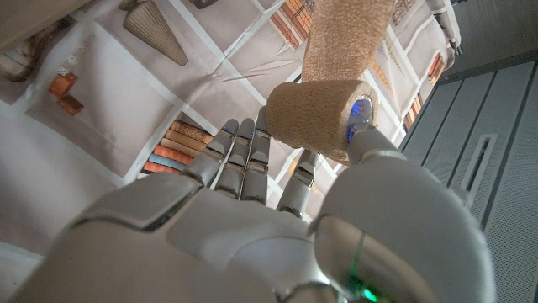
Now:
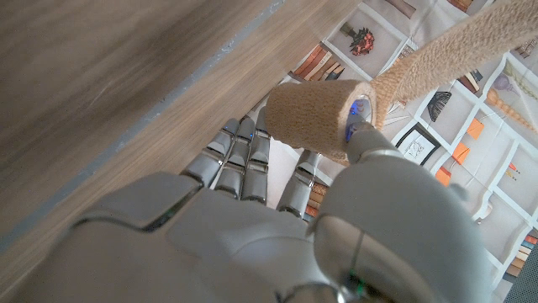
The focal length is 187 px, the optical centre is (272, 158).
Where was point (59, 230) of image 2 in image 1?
out of view
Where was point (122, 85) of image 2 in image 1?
out of view
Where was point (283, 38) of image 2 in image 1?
out of view
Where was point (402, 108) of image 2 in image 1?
[292, 51]
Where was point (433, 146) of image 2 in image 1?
hidden
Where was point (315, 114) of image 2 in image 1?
moved
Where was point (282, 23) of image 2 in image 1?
out of view
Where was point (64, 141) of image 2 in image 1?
out of view
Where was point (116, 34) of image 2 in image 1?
out of view
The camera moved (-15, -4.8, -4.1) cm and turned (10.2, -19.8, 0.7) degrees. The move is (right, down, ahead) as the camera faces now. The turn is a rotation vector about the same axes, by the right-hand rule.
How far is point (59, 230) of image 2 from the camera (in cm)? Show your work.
In image 1: out of view, so can't triangulate
Depth by eye ≈ 25.0 cm
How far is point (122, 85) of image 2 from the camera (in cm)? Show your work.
In image 1: out of view, so can't triangulate
Depth by eye ≈ 17.2 cm
